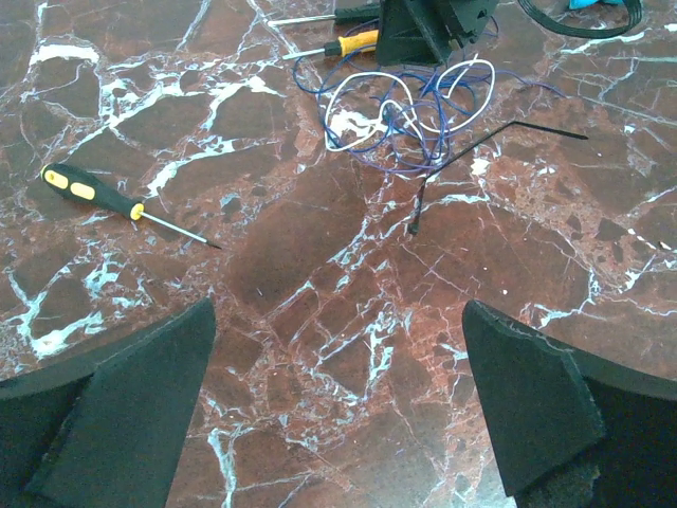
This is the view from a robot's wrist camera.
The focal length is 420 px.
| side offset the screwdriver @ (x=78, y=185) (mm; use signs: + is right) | -202 |
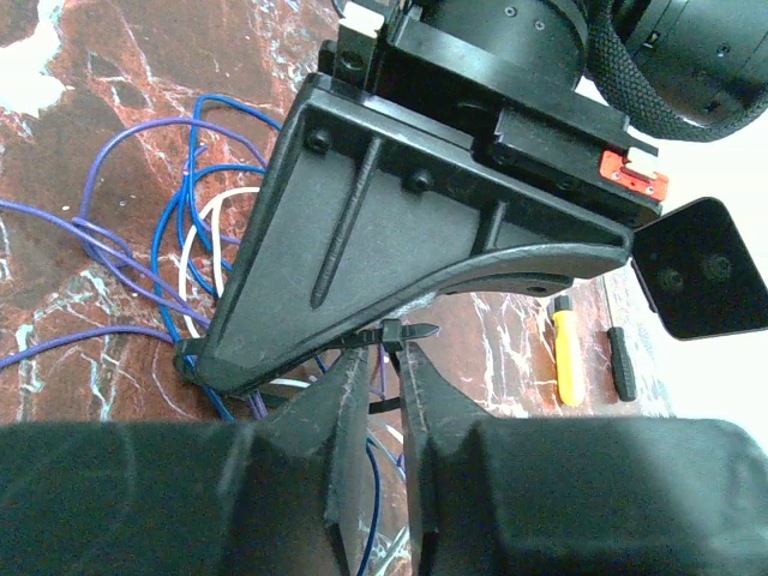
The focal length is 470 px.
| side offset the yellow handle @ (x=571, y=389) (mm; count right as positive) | 139 |
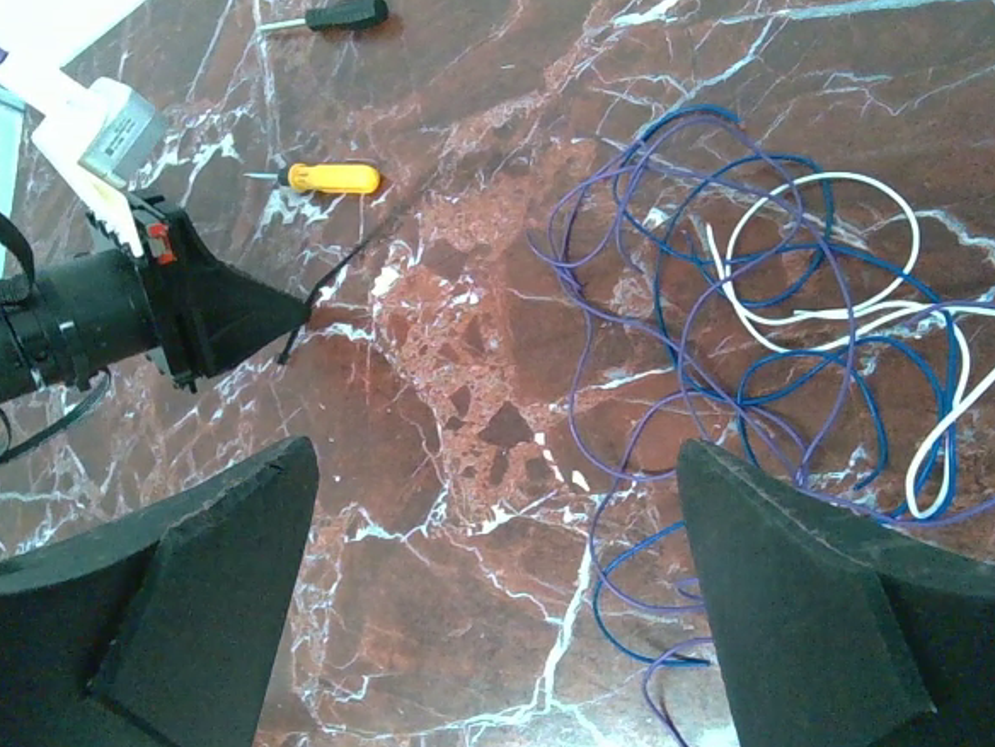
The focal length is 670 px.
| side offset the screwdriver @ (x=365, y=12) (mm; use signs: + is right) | -85 |
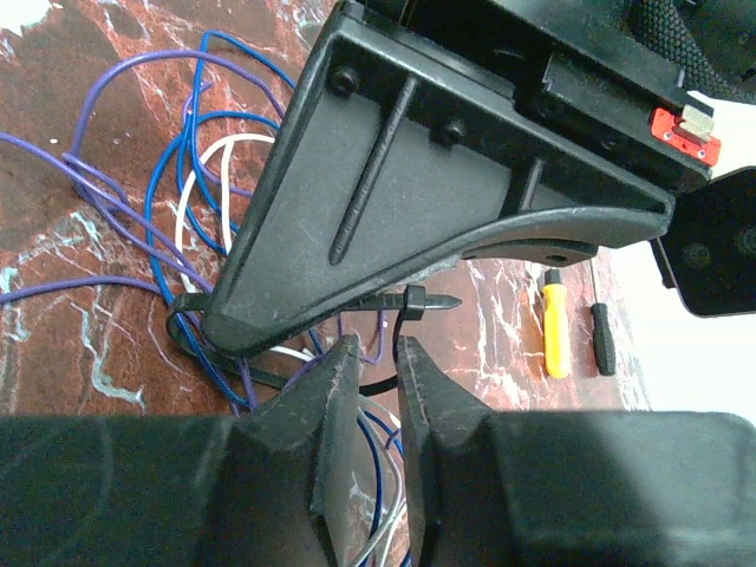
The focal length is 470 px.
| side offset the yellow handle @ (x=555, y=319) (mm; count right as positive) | 138 |
